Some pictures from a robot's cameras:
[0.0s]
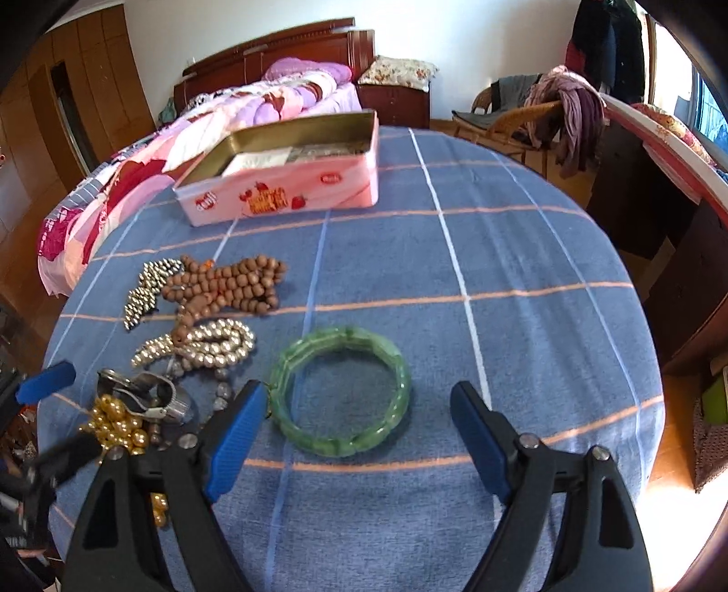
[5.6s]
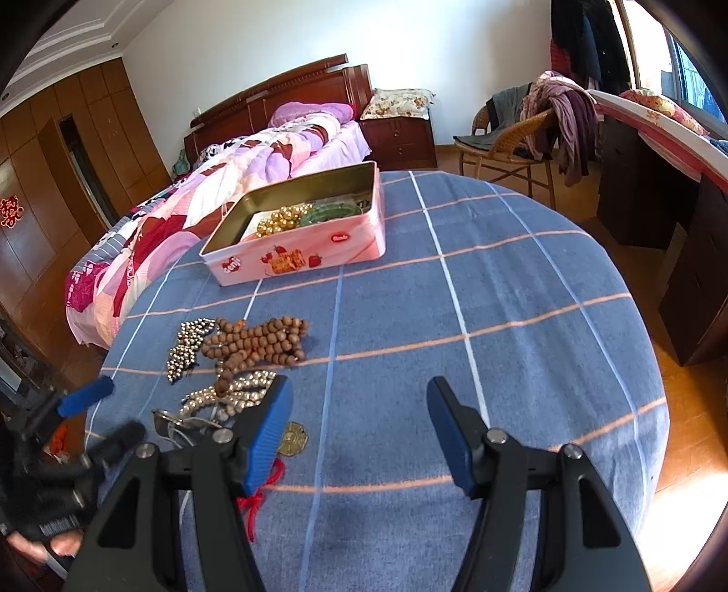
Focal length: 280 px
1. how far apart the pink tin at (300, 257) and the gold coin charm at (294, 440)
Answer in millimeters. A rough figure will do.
170 millimeters
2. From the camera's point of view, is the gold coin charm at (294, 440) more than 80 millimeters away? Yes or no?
yes
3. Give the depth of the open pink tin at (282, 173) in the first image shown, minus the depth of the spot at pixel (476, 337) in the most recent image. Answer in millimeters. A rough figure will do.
32 millimeters
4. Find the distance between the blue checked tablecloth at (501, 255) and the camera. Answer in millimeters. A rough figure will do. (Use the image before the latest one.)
170 millimeters
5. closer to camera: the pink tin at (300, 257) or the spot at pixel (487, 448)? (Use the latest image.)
the spot at pixel (487, 448)
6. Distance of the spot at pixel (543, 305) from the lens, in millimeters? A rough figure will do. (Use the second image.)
165 millimeters
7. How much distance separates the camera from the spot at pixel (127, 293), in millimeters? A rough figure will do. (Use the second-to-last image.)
199 millimeters
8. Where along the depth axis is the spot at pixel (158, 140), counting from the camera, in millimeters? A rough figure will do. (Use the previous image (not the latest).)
737 millimeters
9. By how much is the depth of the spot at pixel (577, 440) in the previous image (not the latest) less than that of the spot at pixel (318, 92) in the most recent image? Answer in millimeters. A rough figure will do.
1649 millimeters
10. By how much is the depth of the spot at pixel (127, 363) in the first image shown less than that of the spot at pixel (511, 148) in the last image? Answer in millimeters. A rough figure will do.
664 millimeters
